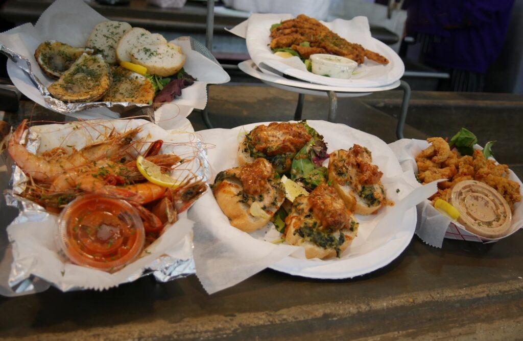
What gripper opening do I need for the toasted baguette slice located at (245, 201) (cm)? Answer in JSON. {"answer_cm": 7.4}
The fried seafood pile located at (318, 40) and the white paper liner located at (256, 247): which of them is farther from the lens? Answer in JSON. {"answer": "fried seafood pile"}
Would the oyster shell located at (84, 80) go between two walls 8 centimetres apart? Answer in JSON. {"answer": true}
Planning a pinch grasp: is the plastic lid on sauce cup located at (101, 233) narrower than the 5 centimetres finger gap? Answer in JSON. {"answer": false}
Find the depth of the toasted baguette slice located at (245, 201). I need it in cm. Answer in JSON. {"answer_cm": 64.4}
